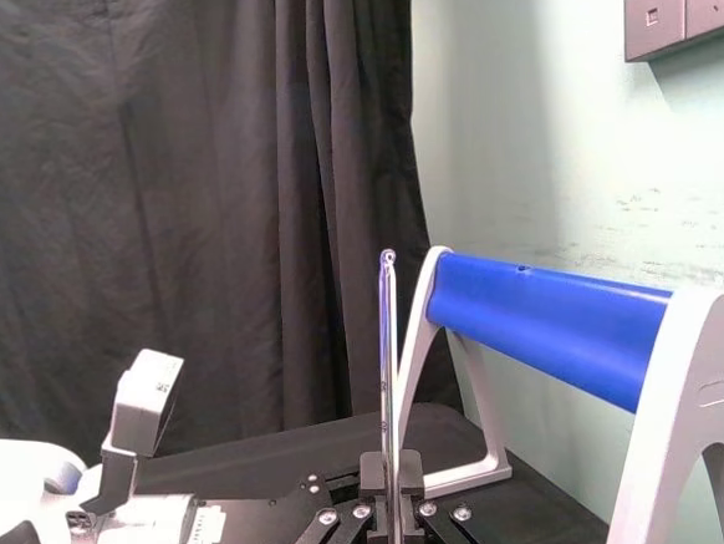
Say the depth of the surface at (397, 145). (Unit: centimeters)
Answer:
99.2 cm
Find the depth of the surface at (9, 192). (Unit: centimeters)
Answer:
114.1 cm
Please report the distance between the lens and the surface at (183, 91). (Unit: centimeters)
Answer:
111.4 cm
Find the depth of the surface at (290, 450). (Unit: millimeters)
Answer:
660 mm
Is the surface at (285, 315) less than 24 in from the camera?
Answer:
No
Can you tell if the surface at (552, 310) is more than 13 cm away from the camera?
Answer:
Yes
